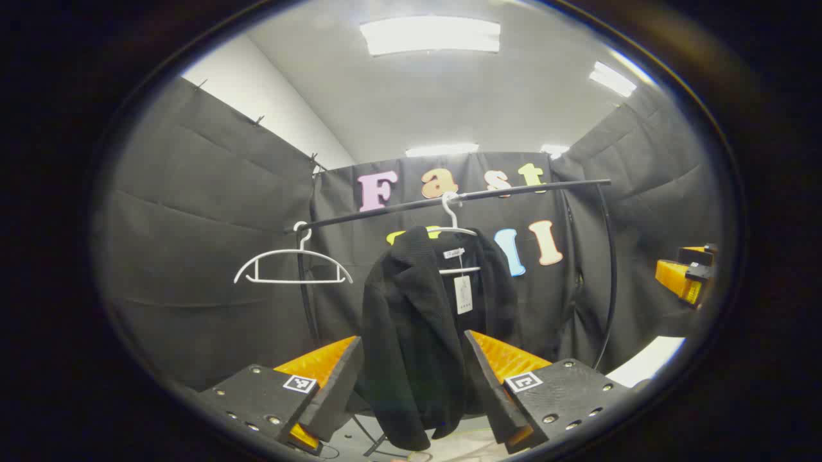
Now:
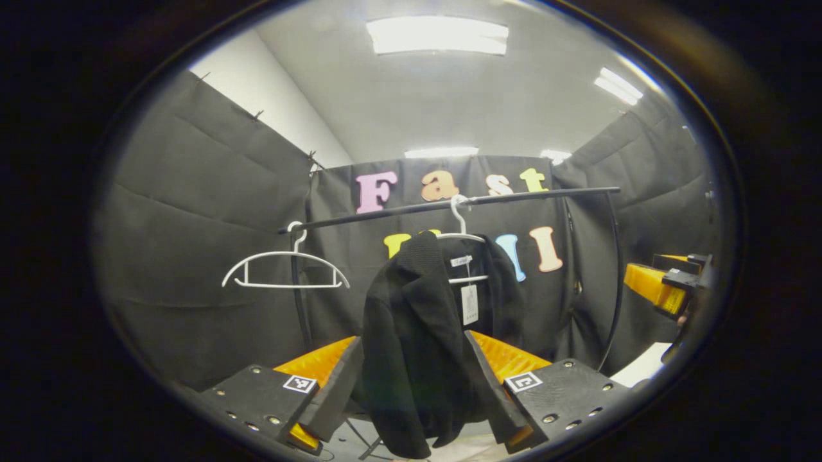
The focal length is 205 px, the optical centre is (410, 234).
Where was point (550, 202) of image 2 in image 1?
[548, 196]
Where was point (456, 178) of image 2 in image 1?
[455, 175]
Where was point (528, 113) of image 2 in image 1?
[526, 109]
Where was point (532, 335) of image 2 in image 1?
[532, 330]
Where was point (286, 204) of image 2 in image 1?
[290, 205]
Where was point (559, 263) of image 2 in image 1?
[559, 256]
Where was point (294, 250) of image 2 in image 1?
[300, 248]
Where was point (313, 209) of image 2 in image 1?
[317, 209]
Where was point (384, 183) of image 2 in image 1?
[385, 183]
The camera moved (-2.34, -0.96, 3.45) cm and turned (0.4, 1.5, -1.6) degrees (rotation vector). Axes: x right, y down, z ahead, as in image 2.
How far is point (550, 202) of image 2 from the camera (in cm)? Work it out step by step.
Match in image 1: (548, 196)
Lens distortion: too large to triangulate
Depth by eye ≈ 105.5 cm
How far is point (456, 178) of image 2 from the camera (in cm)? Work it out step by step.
Match in image 1: (455, 175)
Lens distortion: too large to triangulate
Depth by eye ≈ 135.3 cm
